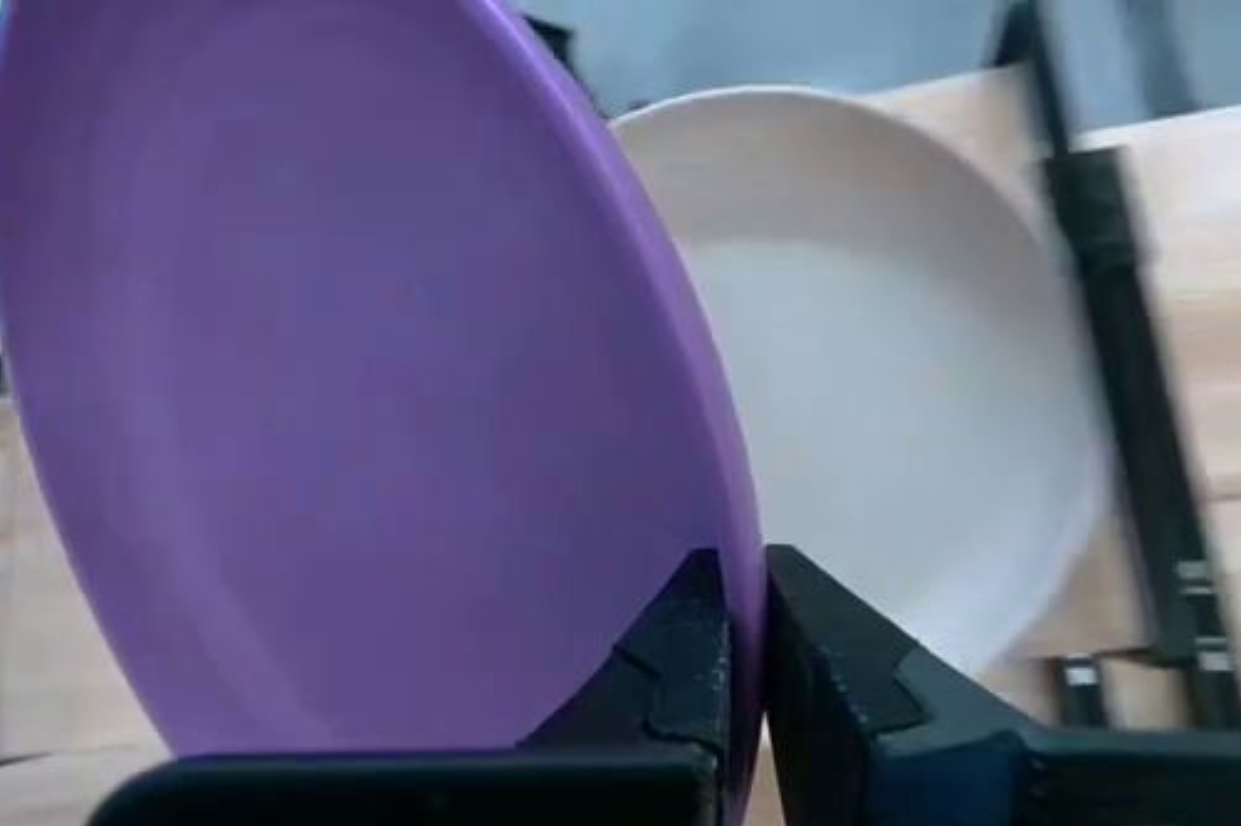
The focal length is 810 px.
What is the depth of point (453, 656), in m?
0.151
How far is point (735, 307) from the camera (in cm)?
27.3
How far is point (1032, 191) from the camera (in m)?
0.260
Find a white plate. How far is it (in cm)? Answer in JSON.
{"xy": [876, 273], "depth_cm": 26.3}
